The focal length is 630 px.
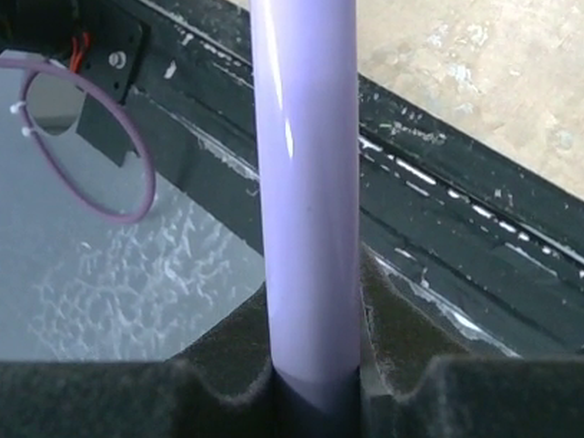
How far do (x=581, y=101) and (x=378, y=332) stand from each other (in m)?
0.27

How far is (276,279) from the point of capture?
0.247 feet

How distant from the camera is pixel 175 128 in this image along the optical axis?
1.578ft

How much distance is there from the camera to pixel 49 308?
60.6 centimetres

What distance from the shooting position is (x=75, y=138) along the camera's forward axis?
0.56 m

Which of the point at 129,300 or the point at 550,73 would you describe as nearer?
the point at 550,73

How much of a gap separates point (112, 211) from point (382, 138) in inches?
10.22

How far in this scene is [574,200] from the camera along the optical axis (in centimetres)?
32.1

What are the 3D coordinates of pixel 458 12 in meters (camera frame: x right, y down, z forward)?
(0.095, -0.118, 0.345)

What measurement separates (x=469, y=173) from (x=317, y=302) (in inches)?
11.76

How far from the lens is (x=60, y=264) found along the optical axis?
587mm

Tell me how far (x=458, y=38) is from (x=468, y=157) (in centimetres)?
6.9

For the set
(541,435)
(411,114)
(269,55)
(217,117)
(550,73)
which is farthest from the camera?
(217,117)

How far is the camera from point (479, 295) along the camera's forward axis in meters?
0.35

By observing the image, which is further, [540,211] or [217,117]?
[217,117]

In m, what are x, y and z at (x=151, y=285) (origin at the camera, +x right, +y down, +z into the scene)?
(-0.113, 0.053, 0.517)

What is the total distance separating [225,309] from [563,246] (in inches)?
9.81

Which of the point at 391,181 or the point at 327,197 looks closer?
the point at 327,197

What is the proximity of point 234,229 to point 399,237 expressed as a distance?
0.429 ft

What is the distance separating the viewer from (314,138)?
6.6cm

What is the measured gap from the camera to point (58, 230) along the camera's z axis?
0.58m

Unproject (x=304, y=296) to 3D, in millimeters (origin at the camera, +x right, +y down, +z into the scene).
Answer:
(2, 9, 74)

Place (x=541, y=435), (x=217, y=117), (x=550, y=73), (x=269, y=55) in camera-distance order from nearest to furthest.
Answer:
(x=541, y=435) < (x=269, y=55) < (x=550, y=73) < (x=217, y=117)
